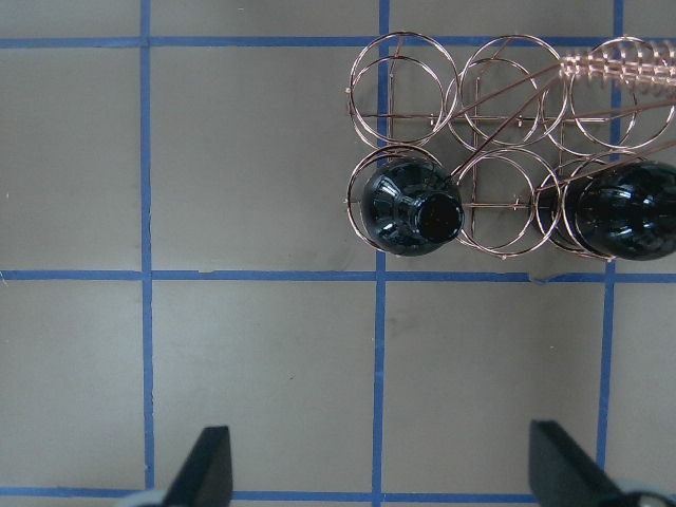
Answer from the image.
**Question:** Can you see the basket?
**Answer:** yes

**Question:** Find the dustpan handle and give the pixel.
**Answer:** not in this picture

